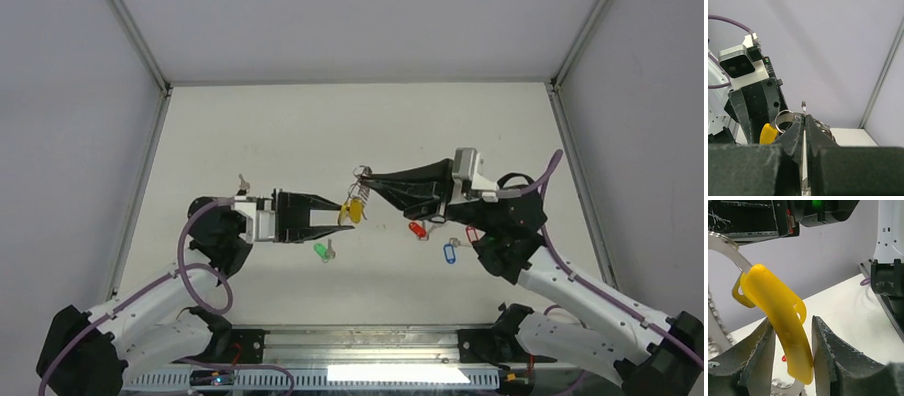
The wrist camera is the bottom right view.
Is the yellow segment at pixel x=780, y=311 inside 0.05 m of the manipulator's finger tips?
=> Yes.
